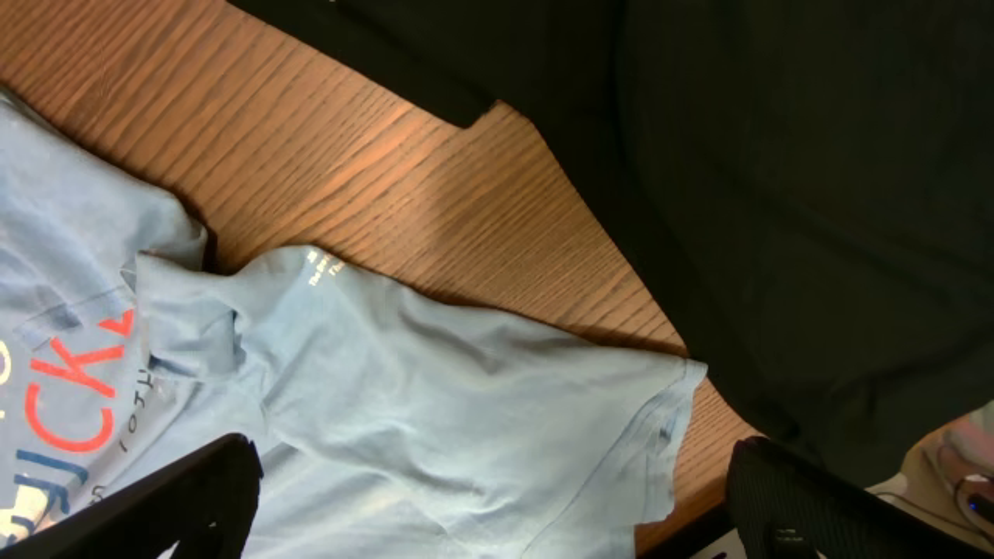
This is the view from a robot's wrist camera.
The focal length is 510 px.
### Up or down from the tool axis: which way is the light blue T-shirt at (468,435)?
down

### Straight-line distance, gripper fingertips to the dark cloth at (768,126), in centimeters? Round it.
29 centimeters

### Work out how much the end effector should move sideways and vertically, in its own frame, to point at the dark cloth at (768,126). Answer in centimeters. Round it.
right: 16 centimeters, up: 3 centimeters

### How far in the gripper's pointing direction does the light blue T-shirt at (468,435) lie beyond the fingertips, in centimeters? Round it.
20 centimeters

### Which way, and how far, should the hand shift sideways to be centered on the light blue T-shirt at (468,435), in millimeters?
left: 19 millimeters

